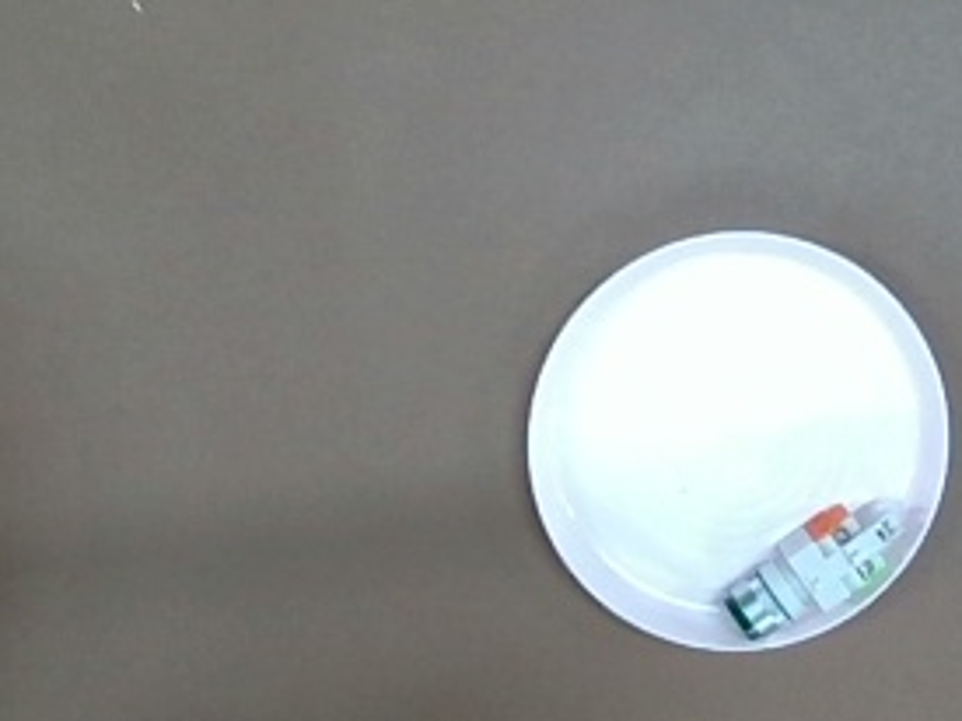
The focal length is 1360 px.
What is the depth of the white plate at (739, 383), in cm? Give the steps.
Real span ≈ 18.4 cm
Edge pixels: (590, 590), (887, 293)
Apparent span = √((887 - 590)² + (590 - 293)²) = 420 px
Distance from the camera = focal length · real span / apparent span = 1360 · 18.4 / 420 = 59.6 cm
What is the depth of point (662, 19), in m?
0.577
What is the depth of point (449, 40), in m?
0.581
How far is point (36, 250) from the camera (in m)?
0.602
